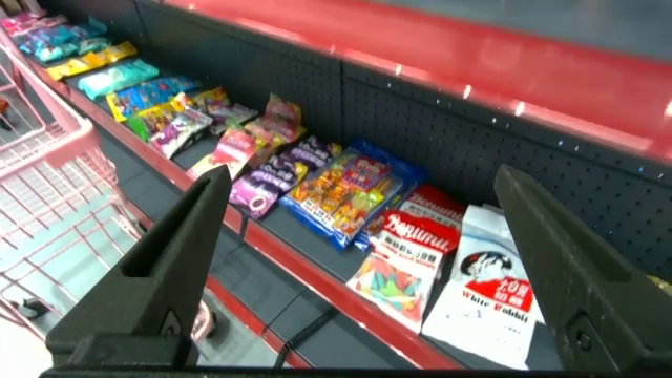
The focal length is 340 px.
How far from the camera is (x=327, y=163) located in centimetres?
71.0

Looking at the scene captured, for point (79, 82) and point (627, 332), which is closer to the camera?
point (627, 332)

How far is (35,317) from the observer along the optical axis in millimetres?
997

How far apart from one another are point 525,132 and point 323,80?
405mm

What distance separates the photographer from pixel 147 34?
3.674ft

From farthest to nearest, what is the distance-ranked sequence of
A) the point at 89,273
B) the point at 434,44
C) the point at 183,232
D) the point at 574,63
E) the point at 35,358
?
the point at 89,273 > the point at 35,358 > the point at 434,44 > the point at 574,63 > the point at 183,232

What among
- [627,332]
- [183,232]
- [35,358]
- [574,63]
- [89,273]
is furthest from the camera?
[89,273]

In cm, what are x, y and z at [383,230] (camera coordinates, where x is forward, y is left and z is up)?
(58.4, -7.9, -6.7)

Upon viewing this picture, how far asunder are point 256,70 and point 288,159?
0.277m

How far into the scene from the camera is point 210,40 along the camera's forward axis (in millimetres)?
917

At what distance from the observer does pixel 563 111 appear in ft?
0.602

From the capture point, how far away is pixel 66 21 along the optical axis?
144.1 cm

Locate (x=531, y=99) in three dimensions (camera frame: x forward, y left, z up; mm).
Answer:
(191, -108, 51)

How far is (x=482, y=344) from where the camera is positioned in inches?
18.54

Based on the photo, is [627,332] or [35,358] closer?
[627,332]

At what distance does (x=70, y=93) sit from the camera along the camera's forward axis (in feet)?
3.499

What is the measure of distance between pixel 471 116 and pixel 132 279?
58.4 cm

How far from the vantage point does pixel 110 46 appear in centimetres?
121.6

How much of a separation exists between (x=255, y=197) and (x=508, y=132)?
46.0cm

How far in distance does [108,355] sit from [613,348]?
9.6 cm

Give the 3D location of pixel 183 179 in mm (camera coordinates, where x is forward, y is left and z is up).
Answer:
(769, 343, 26)

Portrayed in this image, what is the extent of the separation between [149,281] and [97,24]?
1660 millimetres

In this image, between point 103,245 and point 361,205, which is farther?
point 103,245
